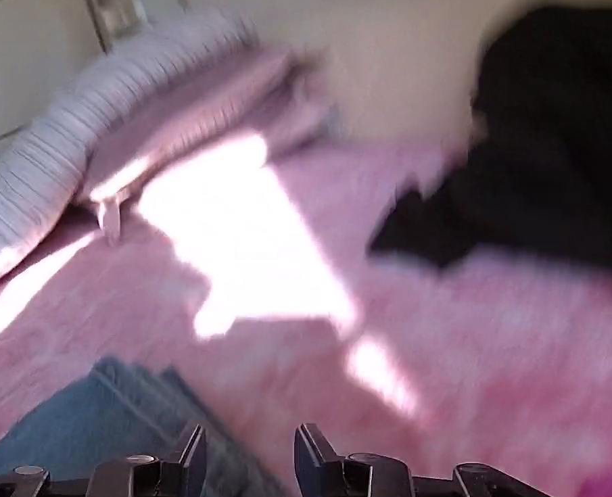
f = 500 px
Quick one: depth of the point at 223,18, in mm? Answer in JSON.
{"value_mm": 812}

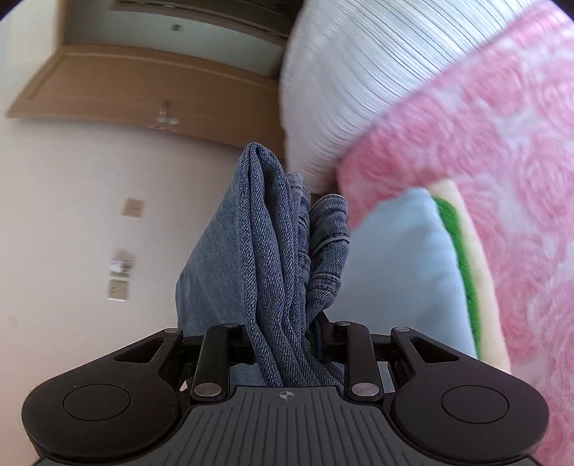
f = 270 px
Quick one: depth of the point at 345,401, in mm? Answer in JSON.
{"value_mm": 55}

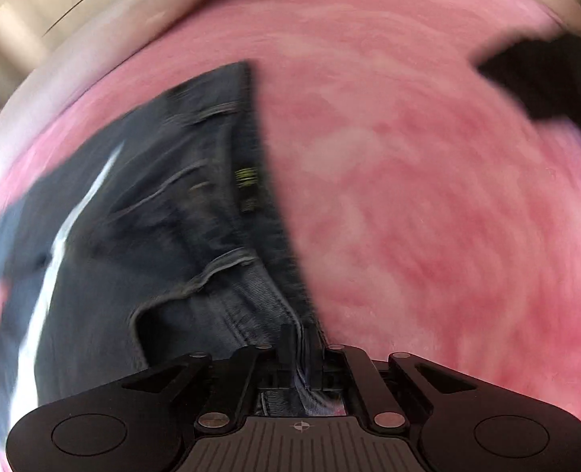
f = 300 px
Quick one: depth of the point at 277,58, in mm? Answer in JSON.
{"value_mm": 314}

